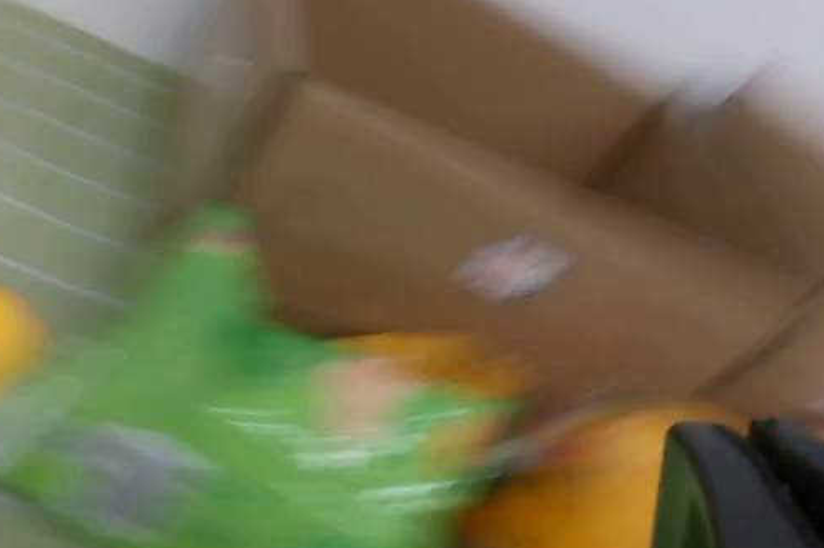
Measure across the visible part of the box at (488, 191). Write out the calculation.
True size ≈ 36.5 cm
Opposite edges: (189, 63), (792, 322)
Apparent size = √((792 - 189)² + (322 - 63)²) = 656 px
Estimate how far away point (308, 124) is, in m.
0.411
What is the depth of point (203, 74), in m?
0.564
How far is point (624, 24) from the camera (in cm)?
66.6
